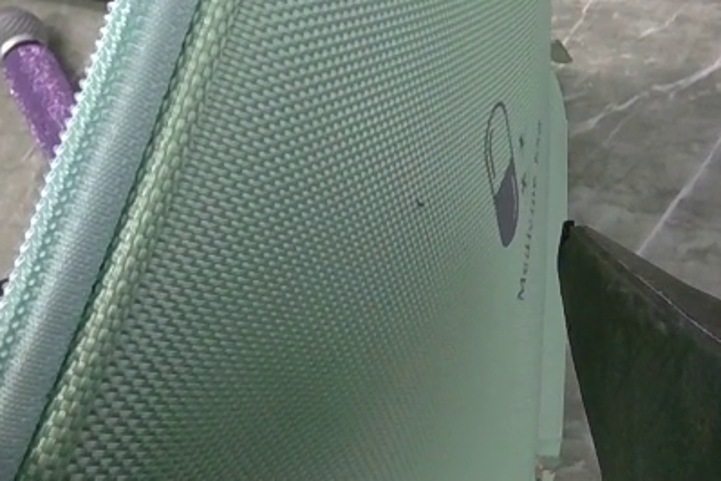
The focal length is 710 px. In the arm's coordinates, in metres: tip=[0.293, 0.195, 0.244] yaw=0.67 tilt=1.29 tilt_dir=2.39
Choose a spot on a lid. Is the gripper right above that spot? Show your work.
Lid: pixel (329, 174)
Where the gripper would land: (587, 349)
Error right in the image ≈ 0.032 m, after correcting for the viewing angle (in raw pixels, the point is left of the landing spot)
Error up in the image ≈ -0.011 m, after correcting for the viewing angle (in raw pixels, the point is above the landing spot)
Image right, in the arm's axes = (cos(yaw), sin(yaw)) = (cos(0.67), sin(0.67)) = (0.784, 0.621)
Image up, in the arm's axes = (-sin(yaw), cos(yaw)) = (-0.621, 0.784)
Move = error right * image right + error up * image up = 0.032 * (0.784, 0.621) + (-0.011) * (-0.621, 0.784) = (0.032, 0.011) m
Goal = tip + move = (0.293, 0.195) + (0.032, 0.011) = (0.325, 0.206) m
Distance to move = sqrt(0.032^2 + 0.011^2) = 0.034 m
Lined up (within 0.02 m)? 0.034 >= 0.02, so no
